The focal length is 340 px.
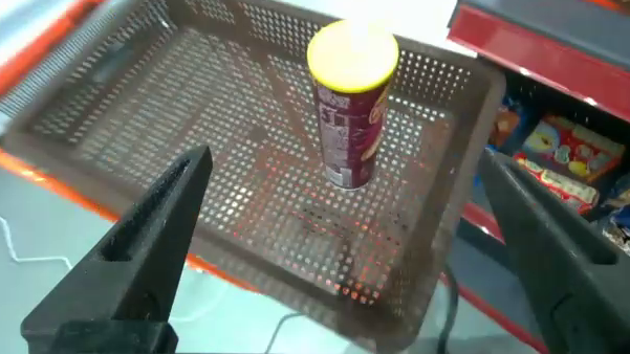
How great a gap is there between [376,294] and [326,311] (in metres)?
0.099

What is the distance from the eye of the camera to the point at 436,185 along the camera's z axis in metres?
0.429

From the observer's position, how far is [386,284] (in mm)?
408

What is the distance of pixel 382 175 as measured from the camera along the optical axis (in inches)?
18.24

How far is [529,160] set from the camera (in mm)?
699

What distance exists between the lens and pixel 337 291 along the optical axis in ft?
1.351

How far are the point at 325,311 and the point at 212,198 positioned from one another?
0.226 m

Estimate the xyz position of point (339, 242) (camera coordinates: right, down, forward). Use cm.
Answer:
(3.1, 8.4, 43.8)

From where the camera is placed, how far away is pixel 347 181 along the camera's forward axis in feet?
1.389

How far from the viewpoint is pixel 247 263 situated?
36.8 cm

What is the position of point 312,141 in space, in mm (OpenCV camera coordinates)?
(-3, -50, 493)

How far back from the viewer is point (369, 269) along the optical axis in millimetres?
420

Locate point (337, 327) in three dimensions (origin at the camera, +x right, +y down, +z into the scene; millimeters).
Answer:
(21, 141, 320)

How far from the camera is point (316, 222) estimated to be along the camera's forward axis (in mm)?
452
